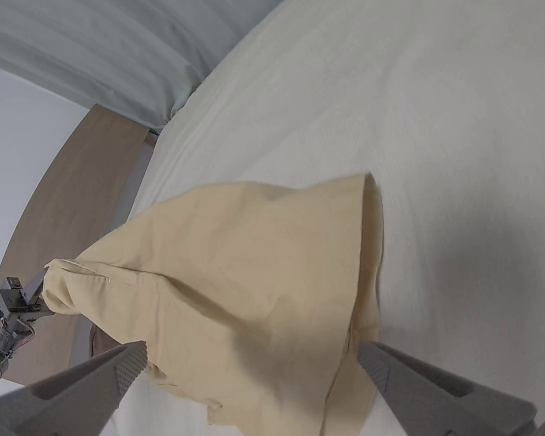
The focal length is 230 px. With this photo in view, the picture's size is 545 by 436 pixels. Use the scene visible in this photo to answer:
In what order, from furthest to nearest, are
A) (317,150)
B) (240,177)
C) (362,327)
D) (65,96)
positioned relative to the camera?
(65,96) → (240,177) → (317,150) → (362,327)

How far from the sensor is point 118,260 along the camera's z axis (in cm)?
25.7

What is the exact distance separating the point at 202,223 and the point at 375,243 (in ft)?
0.474

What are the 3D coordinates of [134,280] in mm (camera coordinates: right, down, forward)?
(-159, 72, 231)

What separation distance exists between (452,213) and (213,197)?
17.9 cm

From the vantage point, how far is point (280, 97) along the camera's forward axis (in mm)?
338

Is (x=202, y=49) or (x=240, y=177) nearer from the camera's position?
(x=240, y=177)

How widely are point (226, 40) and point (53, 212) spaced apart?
1147 mm

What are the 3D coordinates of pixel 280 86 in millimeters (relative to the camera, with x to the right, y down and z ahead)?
(16, -220, 356)

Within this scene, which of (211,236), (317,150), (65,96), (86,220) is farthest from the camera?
(65,96)

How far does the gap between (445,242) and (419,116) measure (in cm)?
10.0

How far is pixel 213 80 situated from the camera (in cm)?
85.0

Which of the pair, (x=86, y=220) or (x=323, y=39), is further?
(x=86, y=220)

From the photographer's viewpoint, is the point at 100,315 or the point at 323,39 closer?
the point at 100,315

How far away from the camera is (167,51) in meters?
0.920

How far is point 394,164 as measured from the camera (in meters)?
0.158

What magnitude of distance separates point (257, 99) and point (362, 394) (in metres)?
0.447

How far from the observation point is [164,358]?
0.198 metres

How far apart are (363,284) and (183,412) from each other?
10.48 inches

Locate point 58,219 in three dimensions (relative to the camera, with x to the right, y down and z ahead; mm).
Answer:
(-957, -2, 773)

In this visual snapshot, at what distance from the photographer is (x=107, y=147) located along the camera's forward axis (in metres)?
1.061

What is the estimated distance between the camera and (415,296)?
11.6 cm

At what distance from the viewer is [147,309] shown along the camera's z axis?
21.8 cm
